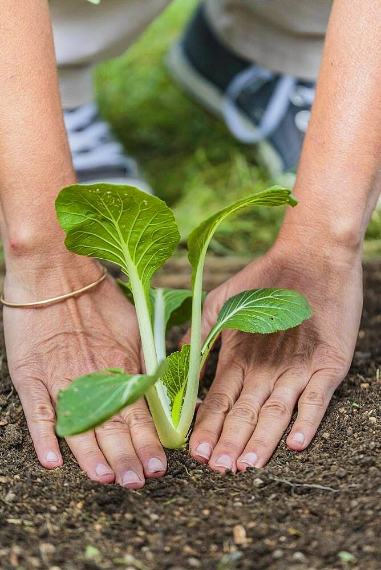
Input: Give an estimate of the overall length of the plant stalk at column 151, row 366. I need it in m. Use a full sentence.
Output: The estimated length of the plant stalk at column 151, row 366 is 0.116m.
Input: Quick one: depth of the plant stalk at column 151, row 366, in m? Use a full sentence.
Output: Along the camera's viewing axis, the plant stalk at column 151, row 366 is 0.636m out.
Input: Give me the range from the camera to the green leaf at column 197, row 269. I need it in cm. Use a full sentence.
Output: The estimated depth of the green leaf at column 197, row 269 from the camera is 63.0cm.
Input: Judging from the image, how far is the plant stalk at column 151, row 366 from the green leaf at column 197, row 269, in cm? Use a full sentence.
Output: The distance of the plant stalk at column 151, row 366 from the green leaf at column 197, row 269 is about 6.9cm.
